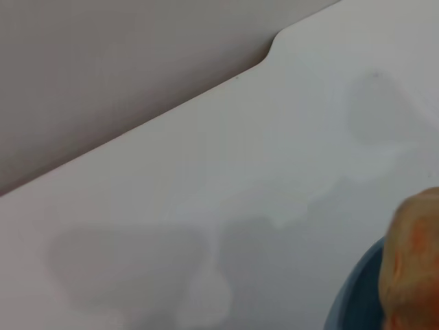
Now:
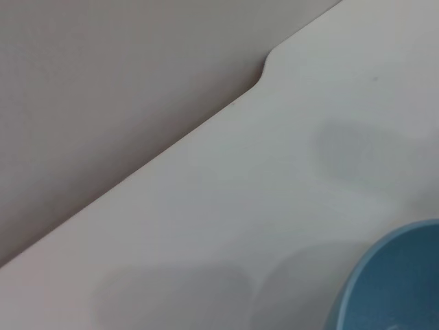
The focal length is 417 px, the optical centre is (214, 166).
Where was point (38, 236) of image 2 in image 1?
[27, 177]
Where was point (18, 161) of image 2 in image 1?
[22, 100]
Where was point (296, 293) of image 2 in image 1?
[272, 265]
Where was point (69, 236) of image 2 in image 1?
[61, 181]
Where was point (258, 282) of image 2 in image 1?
[238, 250]
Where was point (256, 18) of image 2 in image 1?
out of view
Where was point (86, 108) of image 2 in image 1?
[96, 58]
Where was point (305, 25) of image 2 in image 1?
[316, 12]
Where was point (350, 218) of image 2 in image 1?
[332, 204]
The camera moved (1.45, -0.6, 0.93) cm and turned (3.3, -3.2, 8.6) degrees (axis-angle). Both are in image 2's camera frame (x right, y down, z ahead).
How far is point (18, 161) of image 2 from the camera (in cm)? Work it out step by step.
Same point in image 1: (22, 100)
Lens distortion: small
Corrected for the turn = (22, 100) rotated by (-3.3, 3.2, -8.6) degrees = (45, 152)
Parallax in x = 45 − 18 = 27 px
Pixels from centre = 45 − 214 = -169 px
Depth = (focal length × move right − pixels from centre × move ahead) / parallax = (417 × 1.45 − (-169) × 0.93) / 27 = (604.65 − (-157.17)) / 27 = 761.82 / 27 = 28.2 cm
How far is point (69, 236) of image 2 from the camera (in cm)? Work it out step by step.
Same point in image 1: (61, 181)
Lens distortion: small
Corrected for the turn = (61, 181) rotated by (-3.3, 3.2, -8.6) degrees = (92, 225)
Parallax in x = 92 − 69 = 23 px
Pixels from centre = 92 − 214 = -122 px
Depth = (focal length × move right − pixels from centre × move ahead) / parallax = (417 × 1.45 − (-122) × 0.93) / 23 = (604.65 − (-113.46)) / 23 = 718.11 / 23 = 31.2 cm
